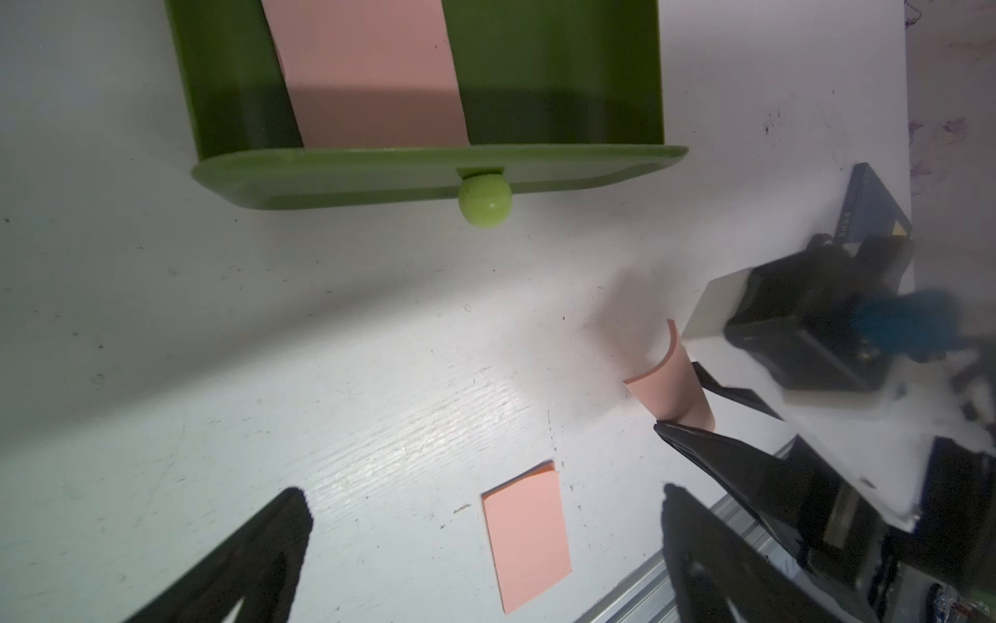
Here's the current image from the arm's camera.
Give the sideways, vertical and forward/back distances from the fingertips to the round knob.
A) left by 0 centimeters, then down by 6 centimeters, then forward by 9 centimeters
B) left by 0 centimeters, then up by 6 centimeters, then forward by 9 centimeters
B

